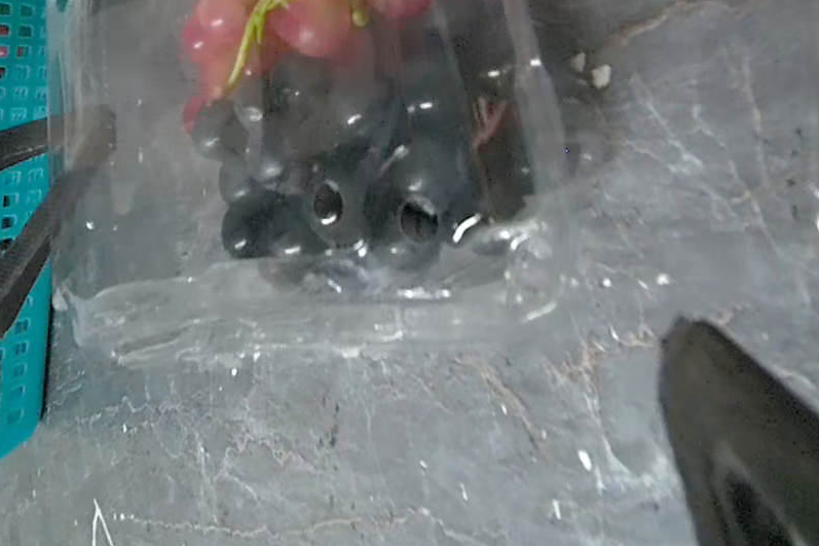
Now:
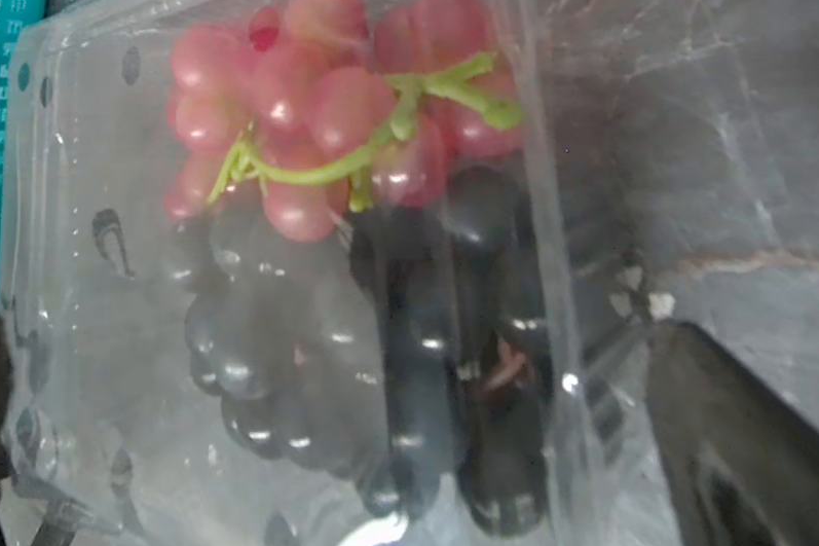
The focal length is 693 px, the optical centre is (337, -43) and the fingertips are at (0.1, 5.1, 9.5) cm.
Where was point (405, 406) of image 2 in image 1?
[410, 162]
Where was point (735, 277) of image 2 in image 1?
[649, 33]
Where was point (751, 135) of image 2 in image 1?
out of view
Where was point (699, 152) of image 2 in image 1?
out of view
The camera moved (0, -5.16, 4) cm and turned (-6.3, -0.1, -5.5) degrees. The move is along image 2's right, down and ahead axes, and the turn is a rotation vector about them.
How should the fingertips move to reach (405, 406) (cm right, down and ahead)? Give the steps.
Match in image 1: (410, 162)
Lens distortion: small
Without the rotation = (410, 162) rotated by (6.3, 0.1, 5.5) degrees = (393, 87)
Shift in y = 87 − 406 = -319 px
Pixels from centre = 87 − (-43) = 130 px
Depth = (focal length × move down − pixels from centre × move ahead) / shift = (693 × (-5.16) − 130 × 4) / (-319) = (-3575.88 − 520) / (-319) = -4095.88 / (-319) = 12.8 cm
Right of the camera ≈ 1.3 cm
Down from the camera ≈ 7.7 cm
Offset = (right, down, depth) − fingertips = (1.3, 7.7, 12.8) − (0.1, 5.1, 9.5) = (1.2, 2.6, 3.3) cm
Would closing now pinch that exact spot? no
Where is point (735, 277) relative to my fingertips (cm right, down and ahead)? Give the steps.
Match in image 1: (649, 33)
Lens distortion: small
Without the rotation = (649, 33) rotated by (6.3, 0.1, 5.5) degrees = (643, -14)
Shift in y = -14 − 277 = -291 px
Pixels from centre = -14 − (-43) = 29 px
Depth = (focal length × move down − pixels from centre × move ahead) / shift = (693 × (-5.16) − 29 × 4) / (-291) = (-3575.88 − 116) / (-291) = -3691.88 / (-291) = 12.7 cm
Right of the camera ≈ 7.3 cm
Down from the camera ≈ 5.5 cm
Offset = (right, down, depth) − fingertips = (7.3, 5.5, 12.7) − (0.1, 5.1, 9.5) = (7.2, 0.4, 3.2) cm
Would closing now pinch that exact spot? no
